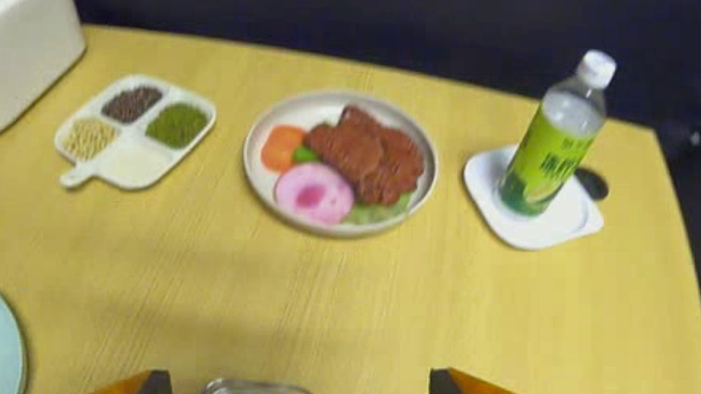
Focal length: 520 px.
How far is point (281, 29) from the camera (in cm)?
71.8
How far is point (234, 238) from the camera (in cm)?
48.7
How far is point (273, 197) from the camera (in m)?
0.509
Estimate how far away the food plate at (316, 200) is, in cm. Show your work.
True size ≈ 20.3 cm
Opposite edges: (246, 140), (431, 186)
Size in pixels = √((431 - 246)² + (186 - 140)²) = 191 px
Depth = focal length · true size / size in pixels = 520 · 20.3 / 191 = 55.3 cm
